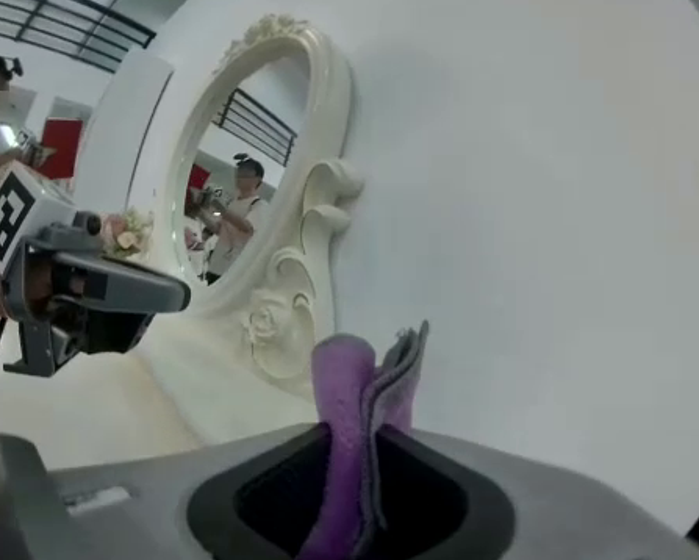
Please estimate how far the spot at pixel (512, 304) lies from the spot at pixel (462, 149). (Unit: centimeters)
about 17.8 cm
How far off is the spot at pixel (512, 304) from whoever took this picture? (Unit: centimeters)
about 20.6 cm
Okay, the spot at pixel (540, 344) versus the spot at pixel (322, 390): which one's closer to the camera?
the spot at pixel (322, 390)
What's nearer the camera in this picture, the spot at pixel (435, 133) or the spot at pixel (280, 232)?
the spot at pixel (435, 133)
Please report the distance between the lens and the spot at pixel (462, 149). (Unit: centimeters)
about 23.8 cm
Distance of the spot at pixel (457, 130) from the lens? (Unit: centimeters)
about 24.1 cm
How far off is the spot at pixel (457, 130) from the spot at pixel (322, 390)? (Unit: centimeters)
about 30.0 cm
